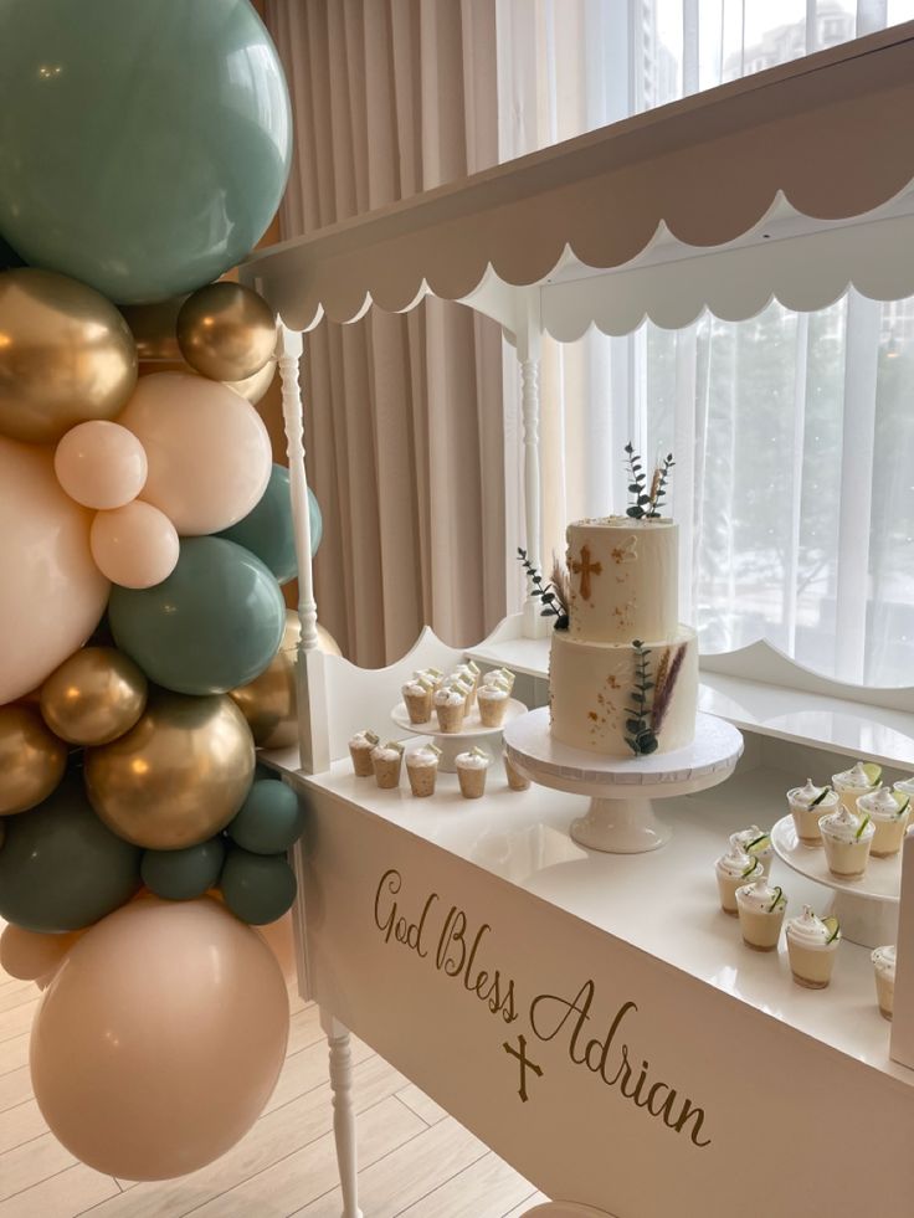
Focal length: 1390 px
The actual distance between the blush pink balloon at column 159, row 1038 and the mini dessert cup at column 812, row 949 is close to 0.95 m.
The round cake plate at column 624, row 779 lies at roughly 1.78 m from the camera.
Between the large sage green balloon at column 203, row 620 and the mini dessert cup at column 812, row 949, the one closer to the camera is the mini dessert cup.
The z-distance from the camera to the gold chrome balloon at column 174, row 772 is 1.99 m.
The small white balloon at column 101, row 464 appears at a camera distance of 1.83 m.
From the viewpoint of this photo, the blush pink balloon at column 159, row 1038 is 1.98 m away.
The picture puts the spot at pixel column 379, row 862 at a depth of 2.10 m.
